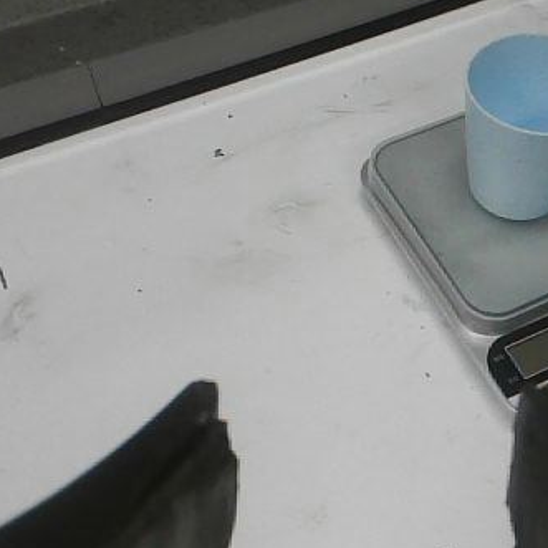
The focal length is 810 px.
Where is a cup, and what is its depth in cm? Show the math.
Location: (537, 88)
Endpoints: (538, 35), (538, 216)
Apparent size = 216 - 35 = 181 px
Physical size: about 9.7 cm
Depth = focal length * physical size / apparent size = 810 * 9.7 / 181 = 43.4 cm
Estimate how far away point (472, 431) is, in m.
0.426
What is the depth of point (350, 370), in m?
0.448
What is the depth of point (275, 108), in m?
0.572
